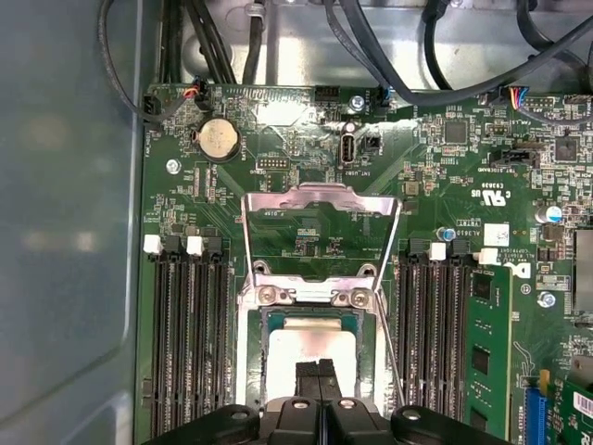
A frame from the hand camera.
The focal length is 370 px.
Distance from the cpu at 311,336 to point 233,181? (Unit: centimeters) 8.8 centimeters
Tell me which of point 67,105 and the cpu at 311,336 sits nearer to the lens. Point 67,105
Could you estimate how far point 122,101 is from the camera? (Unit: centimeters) 17.3 centimeters
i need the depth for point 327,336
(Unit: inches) 7.1 inches
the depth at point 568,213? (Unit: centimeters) 18.9 centimeters
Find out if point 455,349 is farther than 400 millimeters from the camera Nope
